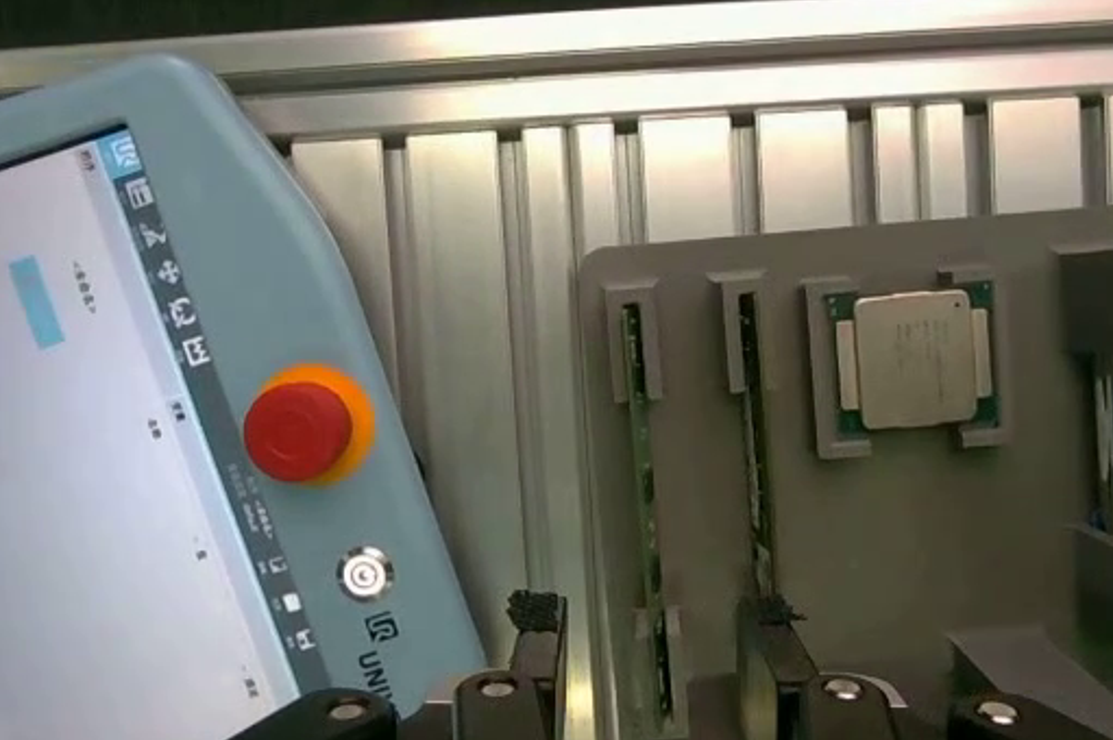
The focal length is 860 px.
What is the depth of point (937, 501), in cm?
29.1
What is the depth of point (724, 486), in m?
0.290
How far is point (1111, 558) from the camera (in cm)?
27.0
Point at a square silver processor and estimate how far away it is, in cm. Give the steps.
Location: (915, 353)
Edge pixels: (911, 292), (920, 424)
Span in the image = √((920 − 911)² + (424 − 292)²) = 132 px
Actual span ≈ 4.3 cm
Distance = focal length × actual span / span in the image = 860 × 4.3 / 132 = 28.0 cm
